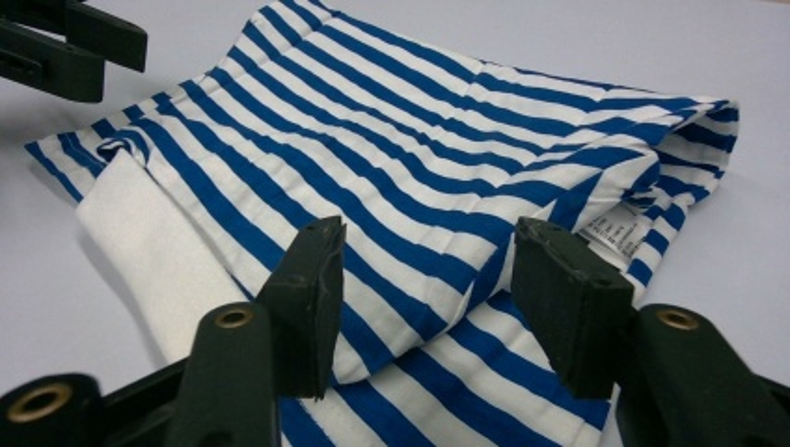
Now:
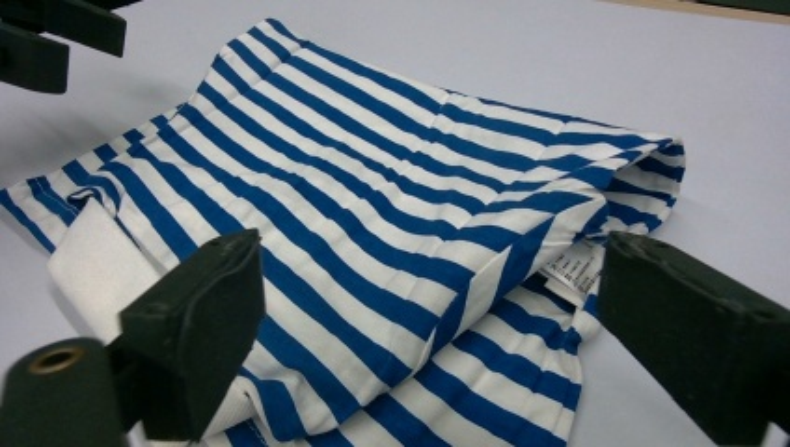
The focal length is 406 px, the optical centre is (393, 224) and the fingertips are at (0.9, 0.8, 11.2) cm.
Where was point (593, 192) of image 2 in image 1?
[645, 148]
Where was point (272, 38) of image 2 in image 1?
[303, 6]
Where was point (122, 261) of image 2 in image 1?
[151, 208]
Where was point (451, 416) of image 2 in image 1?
[487, 373]
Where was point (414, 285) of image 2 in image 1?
[451, 240]
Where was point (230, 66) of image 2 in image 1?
[260, 32]
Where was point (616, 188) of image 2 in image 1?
[659, 160]
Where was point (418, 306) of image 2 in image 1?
[456, 259]
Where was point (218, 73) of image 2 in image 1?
[249, 38]
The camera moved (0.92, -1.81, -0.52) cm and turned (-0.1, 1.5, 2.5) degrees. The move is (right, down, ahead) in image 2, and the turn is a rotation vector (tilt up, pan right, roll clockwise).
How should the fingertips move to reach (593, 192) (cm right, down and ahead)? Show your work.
Same point in image 1: (645, 148)
Lens distortion: small
Corrected for the turn = (645, 148) rotated by (0.1, -1.5, -2.5) degrees = (627, 138)
Disparity in y = 138 - 192 = -54 px
Pixels from centre = 138 - 224 = -86 px
Depth = (focal length × move down - pixels from centre × move ahead) / disparity = (406 × (-1.81) - (-86) × (-0.52)) / (-54) = (-734.86 - 44.72) / (-54) = -779.58 / (-54) = 14.4 cm
Right of the camera = (x - centre x) × depth / focal length = (593 - 393) × 14.4 / 406 = 7.1 cm
Down from the camera = (y - centre y) × depth / focal length = (192 - 224) × 14.4 / 406 = -1.1 cm
Offset = (right, down, depth) - fingertips = (7.1, -1.1, 14.4) - (0.9, 0.8, 11.2) = (6.2, -1.9, 3.2) cm
Between the fingers? no
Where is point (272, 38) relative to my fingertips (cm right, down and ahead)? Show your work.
Same point in image 1: (303, 6)
Lens distortion: small
Corrected for the turn = (303, 6) rotated by (0.1, -1.5, -2.5) degrees = (282, 8)
Disparity in y = 8 - 38 = -30 px
Pixels from centre = 8 - 224 = -216 px
Depth = (focal length × move down - pixels from centre × move ahead) / disparity = (406 × (-1.81) - (-216) × (-0.52)) / (-30) = (-734.86 - 112.32) / (-30) = -847.18 / (-30) = 28.2 cm
Right of the camera = (x - centre x) × depth / focal length = (272 - 393) × 28.2 / 406 = -8.4 cm
Down from the camera = (y - centre y) × depth / focal length = (38 - 224) × 28.2 / 406 = -12.9 cm
Offset = (right, down, depth) - fingertips = (-8.4, -12.9, 28.2) - (0.9, 0.8, 11.2) = (-9.3, -13.7, 17.0) cm
Between the fingers? no
